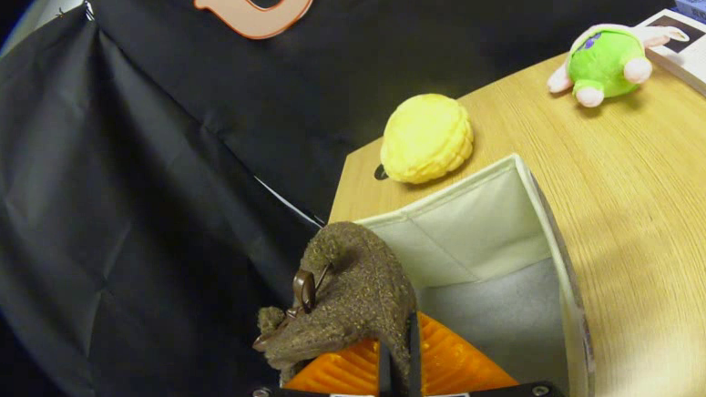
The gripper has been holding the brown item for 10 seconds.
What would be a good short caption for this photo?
Gripper holding a brown item over a bin

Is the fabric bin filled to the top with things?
No, it isn't full

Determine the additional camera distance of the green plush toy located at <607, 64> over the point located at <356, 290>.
About 9.3 cm

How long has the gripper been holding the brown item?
It has been holding it for 10 seconds.

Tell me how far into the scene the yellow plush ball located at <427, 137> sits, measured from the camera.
About 39.9 cm

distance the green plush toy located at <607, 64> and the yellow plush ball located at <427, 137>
About 28.3 cm

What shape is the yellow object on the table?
It is rounded, roughly like a ball.

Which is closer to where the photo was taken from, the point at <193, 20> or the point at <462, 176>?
The point at <462, 176>

